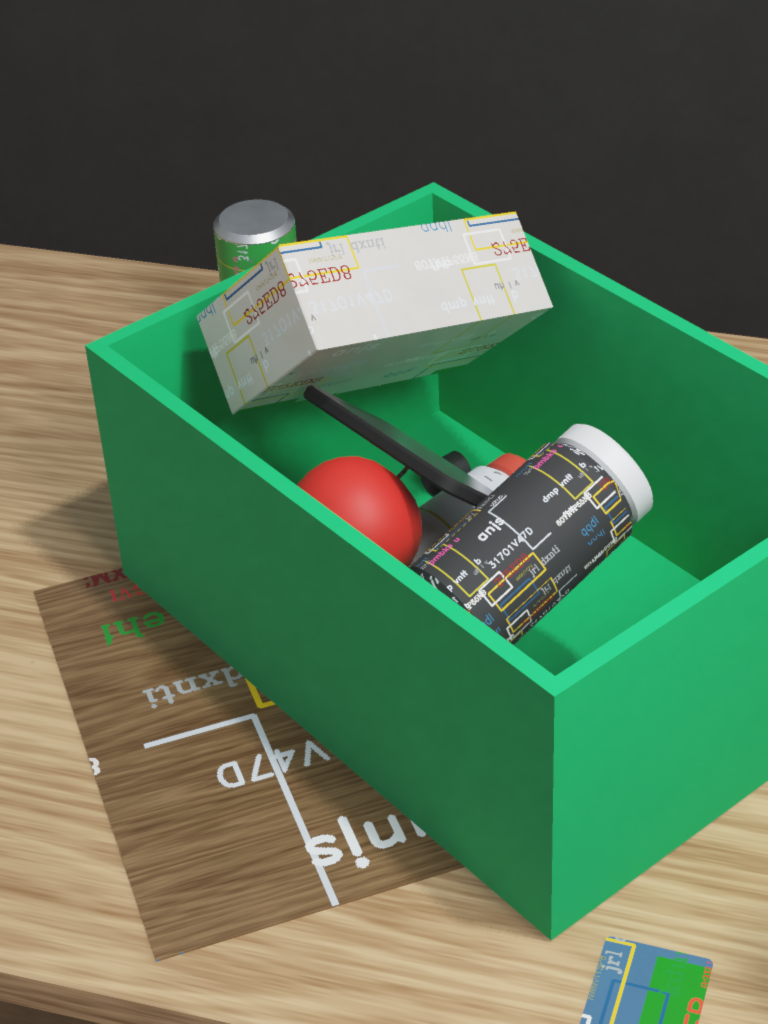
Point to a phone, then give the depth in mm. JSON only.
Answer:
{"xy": [401, 447], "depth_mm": 1036}

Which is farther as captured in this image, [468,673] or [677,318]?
[677,318]

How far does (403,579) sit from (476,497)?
9.3 centimetres

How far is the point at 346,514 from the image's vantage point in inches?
40.37

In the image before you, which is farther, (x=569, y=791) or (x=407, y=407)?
(x=407, y=407)

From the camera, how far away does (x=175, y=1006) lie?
96.5cm

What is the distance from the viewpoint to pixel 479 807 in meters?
0.980

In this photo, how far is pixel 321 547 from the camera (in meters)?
0.990

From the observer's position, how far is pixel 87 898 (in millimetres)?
1019

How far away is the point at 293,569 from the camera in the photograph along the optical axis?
3.367 feet

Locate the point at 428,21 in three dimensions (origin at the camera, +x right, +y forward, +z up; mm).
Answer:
(34, 1527, 380)

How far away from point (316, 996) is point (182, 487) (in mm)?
291

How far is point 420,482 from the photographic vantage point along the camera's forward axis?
1268 mm

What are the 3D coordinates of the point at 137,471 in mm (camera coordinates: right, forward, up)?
(-141, 1129, 23)

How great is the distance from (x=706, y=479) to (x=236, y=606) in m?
0.279

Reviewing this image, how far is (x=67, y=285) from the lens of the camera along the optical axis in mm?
1479

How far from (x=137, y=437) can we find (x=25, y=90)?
0.670 m
